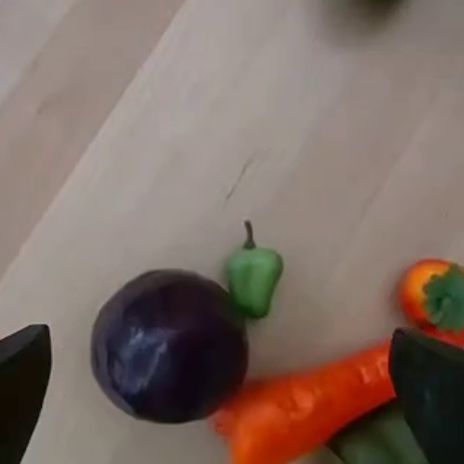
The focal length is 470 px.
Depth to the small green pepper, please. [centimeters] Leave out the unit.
22.2

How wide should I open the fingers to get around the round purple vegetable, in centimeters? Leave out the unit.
6.8

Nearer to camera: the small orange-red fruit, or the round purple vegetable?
round purple vegetable

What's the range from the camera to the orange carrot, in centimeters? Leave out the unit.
20.9

